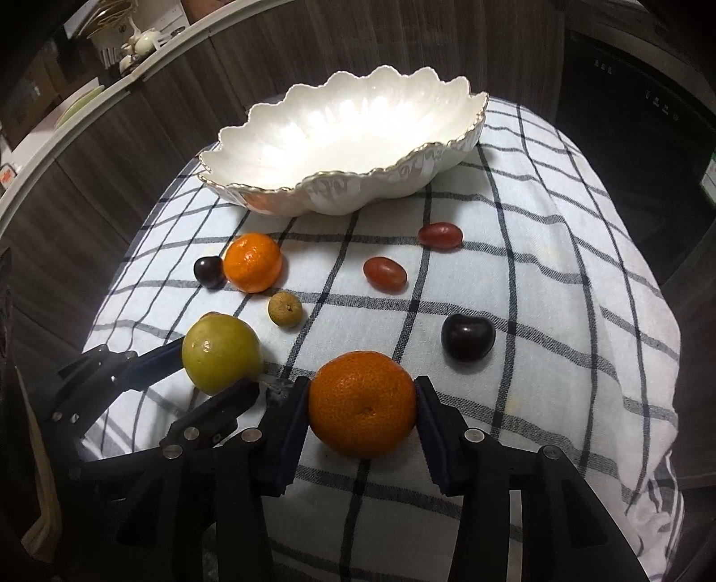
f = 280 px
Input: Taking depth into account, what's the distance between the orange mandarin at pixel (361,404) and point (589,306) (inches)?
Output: About 5.7 inches.
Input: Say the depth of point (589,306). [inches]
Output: About 4.9 inches.
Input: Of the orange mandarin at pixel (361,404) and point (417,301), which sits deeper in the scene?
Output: Point (417,301).
